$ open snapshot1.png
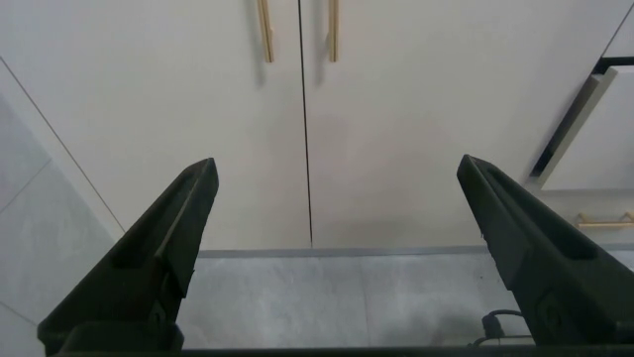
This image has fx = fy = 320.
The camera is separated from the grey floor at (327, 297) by 82.5 cm.
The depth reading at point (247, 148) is 56.0 cm.
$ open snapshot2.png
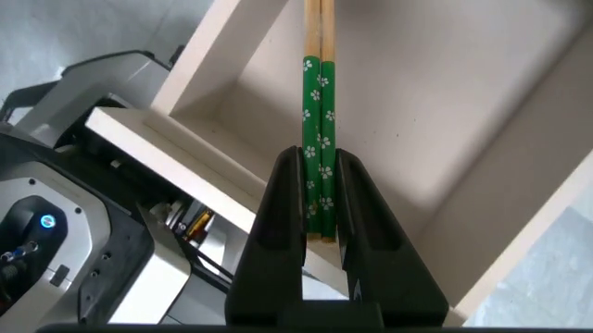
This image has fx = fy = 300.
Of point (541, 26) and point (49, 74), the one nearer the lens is point (541, 26).
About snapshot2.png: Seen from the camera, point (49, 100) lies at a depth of 58.8 cm.
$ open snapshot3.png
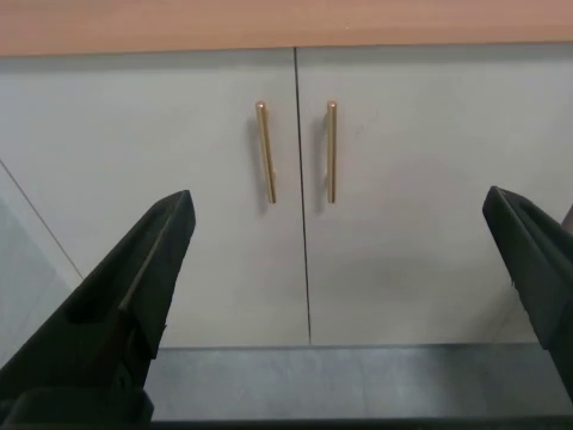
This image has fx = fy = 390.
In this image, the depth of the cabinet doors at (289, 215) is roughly 61.2 cm.
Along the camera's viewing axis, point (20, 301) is 64.4 cm out.
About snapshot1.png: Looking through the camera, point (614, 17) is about 41.8 cm away.
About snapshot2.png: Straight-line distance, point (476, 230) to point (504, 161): 9.5 cm.
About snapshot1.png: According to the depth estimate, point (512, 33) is 43.0 cm from the camera.
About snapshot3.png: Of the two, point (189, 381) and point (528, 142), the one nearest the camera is point (528, 142).
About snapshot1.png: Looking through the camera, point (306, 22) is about 41.5 cm away.
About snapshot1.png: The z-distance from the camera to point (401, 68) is 46.4 cm.
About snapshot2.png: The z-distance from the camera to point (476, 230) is 32.0 cm.
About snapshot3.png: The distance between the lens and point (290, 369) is 98.6 cm.
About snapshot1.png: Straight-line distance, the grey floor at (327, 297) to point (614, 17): 73.8 cm.
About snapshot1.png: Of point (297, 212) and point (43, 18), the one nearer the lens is point (43, 18).
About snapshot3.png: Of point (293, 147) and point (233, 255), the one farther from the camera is point (233, 255).
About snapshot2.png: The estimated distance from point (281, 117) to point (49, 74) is 83.0 cm.
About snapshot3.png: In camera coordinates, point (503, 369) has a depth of 94.9 cm.
